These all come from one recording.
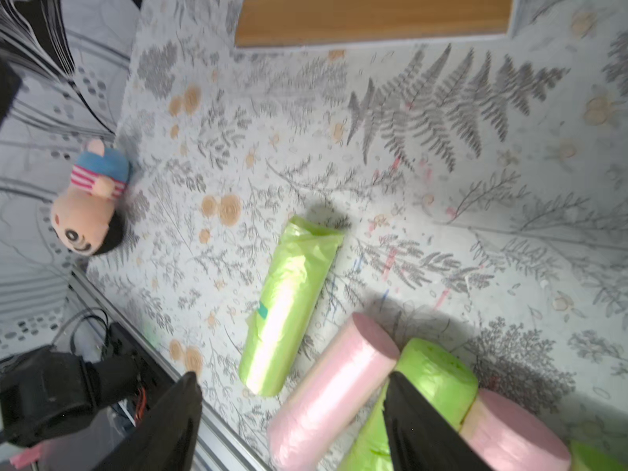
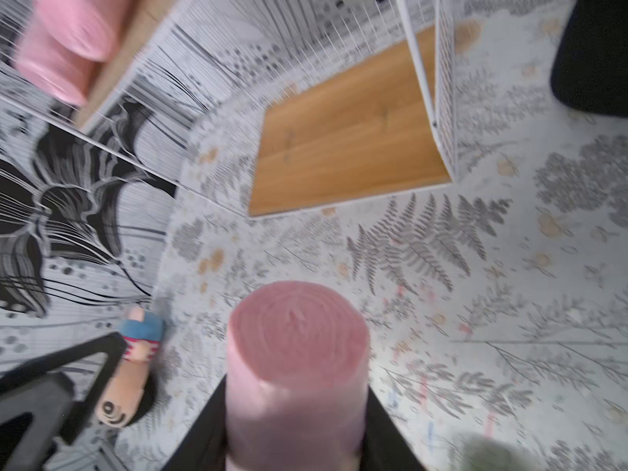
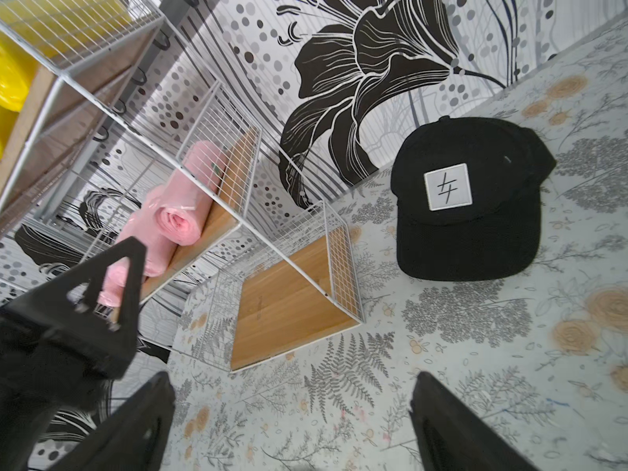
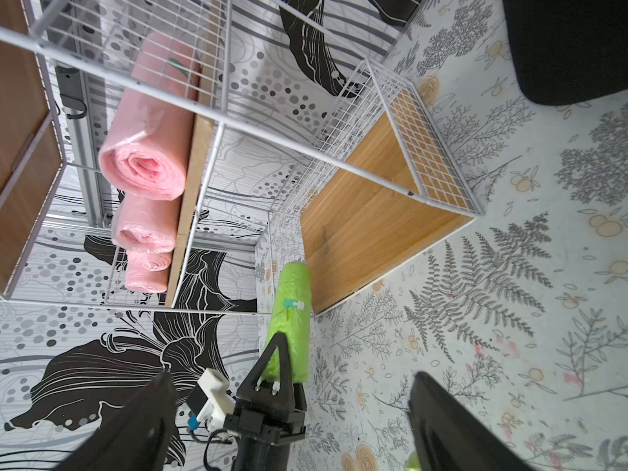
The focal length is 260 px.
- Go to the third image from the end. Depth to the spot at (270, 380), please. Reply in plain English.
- Somewhere near 0.064 meters.
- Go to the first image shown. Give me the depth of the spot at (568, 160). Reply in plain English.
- Estimated at 0.195 meters.
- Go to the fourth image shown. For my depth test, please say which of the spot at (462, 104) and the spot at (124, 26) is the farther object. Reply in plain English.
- The spot at (124, 26), by depth.
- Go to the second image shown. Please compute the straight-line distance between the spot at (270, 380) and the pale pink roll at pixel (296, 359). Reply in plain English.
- Roughly 0.008 meters in a straight line.
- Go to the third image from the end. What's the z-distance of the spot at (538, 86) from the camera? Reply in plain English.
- Roughly 0.257 meters from the viewpoint.
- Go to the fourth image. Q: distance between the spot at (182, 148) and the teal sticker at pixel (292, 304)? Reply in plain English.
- It's about 0.241 meters.
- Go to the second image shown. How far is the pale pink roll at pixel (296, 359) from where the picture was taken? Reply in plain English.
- About 0.069 meters from the camera.
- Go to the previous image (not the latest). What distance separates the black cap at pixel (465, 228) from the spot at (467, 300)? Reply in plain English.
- Close to 0.086 meters.
